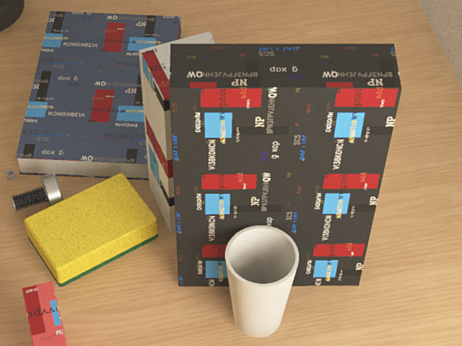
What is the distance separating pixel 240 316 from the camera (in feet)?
3.047

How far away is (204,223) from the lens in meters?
0.900

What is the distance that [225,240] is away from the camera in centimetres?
92.2

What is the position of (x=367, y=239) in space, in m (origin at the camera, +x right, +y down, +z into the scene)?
(0.128, 0.063, 0.925)

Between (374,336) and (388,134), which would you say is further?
(374,336)

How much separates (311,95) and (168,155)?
0.204 meters

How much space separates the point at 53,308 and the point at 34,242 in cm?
13.7

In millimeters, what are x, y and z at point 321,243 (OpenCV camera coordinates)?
(85, 66, 929)

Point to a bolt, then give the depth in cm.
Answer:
(40, 194), 102.3 cm

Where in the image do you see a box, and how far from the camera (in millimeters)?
(280, 151), 823 millimeters

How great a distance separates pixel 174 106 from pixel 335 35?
19.14 inches

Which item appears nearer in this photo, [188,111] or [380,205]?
[188,111]

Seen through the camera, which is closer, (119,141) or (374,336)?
(374,336)

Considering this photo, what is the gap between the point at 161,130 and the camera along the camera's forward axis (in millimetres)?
915

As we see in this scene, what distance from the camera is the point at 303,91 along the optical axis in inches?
30.16

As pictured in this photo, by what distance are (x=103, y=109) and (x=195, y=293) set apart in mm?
245

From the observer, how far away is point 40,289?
2.912ft

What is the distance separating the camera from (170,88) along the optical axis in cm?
76.2

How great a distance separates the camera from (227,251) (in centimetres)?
88.4
